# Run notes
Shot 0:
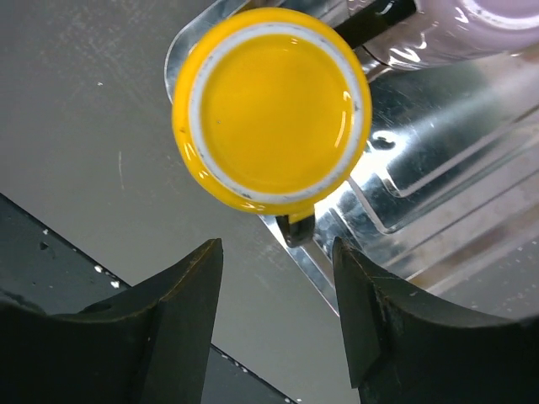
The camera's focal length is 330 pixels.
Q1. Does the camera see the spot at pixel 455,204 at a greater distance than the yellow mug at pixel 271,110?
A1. yes

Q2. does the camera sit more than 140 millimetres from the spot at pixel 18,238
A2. yes

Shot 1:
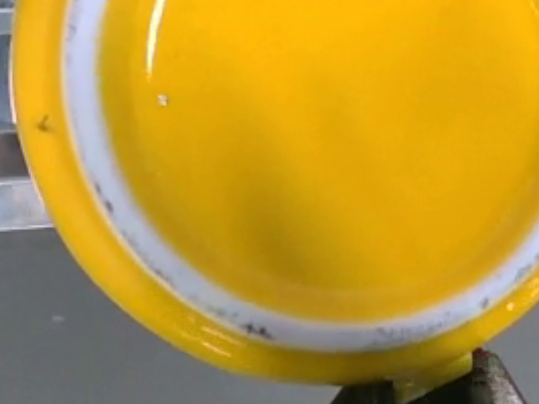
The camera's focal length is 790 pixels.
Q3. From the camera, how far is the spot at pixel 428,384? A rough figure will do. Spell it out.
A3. one hundred nineteen millimetres

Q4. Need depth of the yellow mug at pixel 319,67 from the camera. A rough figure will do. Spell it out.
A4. one hundred three millimetres

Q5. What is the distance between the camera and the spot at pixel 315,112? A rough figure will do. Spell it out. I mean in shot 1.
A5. one hundred four millimetres

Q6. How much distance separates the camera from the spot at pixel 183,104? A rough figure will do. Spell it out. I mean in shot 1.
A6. one hundred four millimetres

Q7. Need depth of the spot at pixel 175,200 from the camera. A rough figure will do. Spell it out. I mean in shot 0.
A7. two hundred thirty-three millimetres

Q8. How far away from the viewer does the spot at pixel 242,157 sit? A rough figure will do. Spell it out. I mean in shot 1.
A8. one hundred five millimetres

